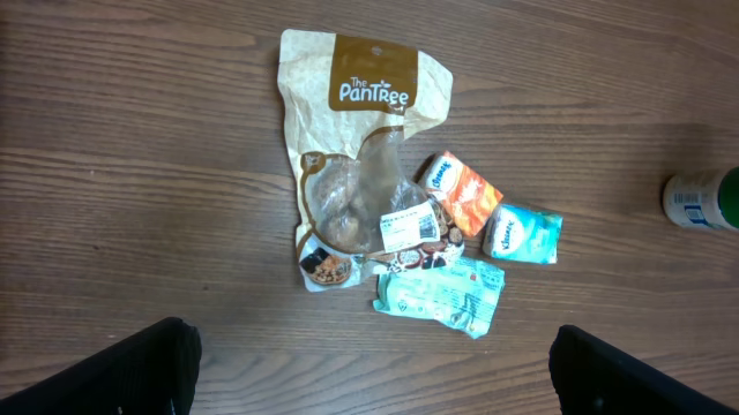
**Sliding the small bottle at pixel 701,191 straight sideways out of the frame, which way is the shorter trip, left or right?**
right

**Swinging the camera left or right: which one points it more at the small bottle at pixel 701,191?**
right

